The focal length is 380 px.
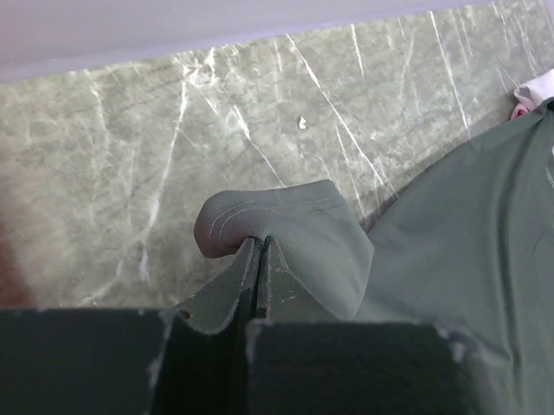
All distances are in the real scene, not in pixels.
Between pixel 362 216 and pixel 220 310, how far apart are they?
30.0 centimetres

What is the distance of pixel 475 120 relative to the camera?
0.481 meters

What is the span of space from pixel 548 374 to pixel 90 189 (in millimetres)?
500

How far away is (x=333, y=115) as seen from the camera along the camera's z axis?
1.242ft

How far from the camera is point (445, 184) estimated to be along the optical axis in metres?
0.420

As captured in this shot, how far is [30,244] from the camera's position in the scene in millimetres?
242

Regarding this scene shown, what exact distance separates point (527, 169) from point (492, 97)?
0.110 meters

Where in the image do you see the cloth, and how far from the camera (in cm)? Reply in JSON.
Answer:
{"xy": [290, 228], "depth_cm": 20.5}

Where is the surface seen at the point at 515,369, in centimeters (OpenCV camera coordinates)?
(25.3, 17.2, 40.3)

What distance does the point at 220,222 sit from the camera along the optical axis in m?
0.177

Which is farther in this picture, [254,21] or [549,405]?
[549,405]

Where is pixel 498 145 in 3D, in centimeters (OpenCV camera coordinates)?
(27.8, -7.7, 47.3)

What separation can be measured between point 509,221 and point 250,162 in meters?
0.323

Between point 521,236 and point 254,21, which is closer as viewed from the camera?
point 254,21

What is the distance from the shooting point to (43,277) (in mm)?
241

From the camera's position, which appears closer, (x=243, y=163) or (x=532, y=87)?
(x=243, y=163)

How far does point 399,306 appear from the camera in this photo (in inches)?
13.86

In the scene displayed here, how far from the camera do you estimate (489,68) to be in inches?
20.67
